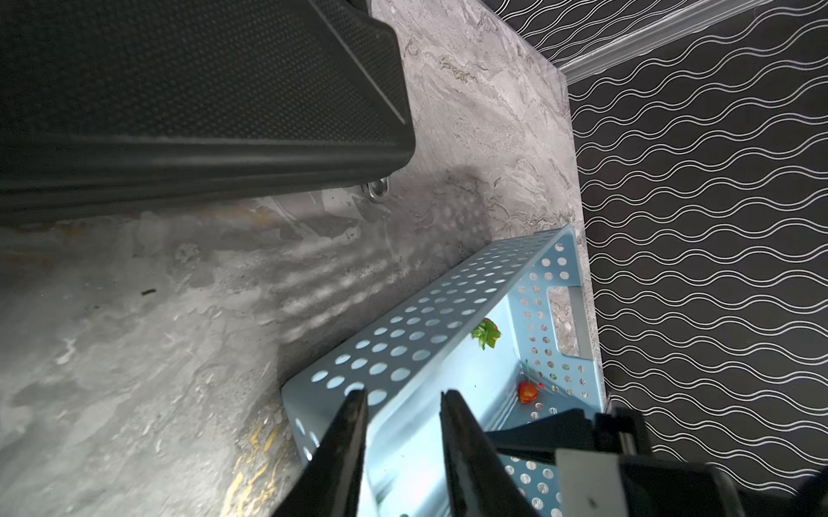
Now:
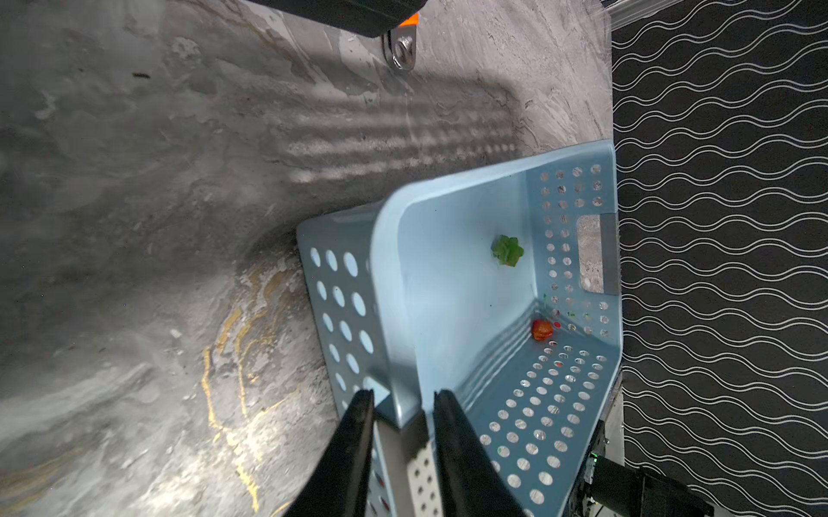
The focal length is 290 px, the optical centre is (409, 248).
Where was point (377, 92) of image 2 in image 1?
[358, 225]
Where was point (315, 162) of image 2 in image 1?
[304, 310]
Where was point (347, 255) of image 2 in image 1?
hidden
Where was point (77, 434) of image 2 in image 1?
out of view
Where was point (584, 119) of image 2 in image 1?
[550, 175]
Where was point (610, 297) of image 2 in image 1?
[585, 360]
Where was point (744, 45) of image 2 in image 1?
[683, 100]
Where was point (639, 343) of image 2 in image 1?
[623, 371]
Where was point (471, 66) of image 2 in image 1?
[441, 168]
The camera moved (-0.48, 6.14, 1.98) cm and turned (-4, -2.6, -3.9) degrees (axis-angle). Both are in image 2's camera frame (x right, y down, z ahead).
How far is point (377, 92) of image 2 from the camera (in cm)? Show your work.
Match in image 1: (358, 225)
Lens distortion: small, but non-square pixels can throw off triangulation
Depth by eye ≈ 18.4 cm
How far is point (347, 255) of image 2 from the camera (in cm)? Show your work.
Match in image 1: hidden, so can't triangulate
Depth by eye ≈ 11.1 cm
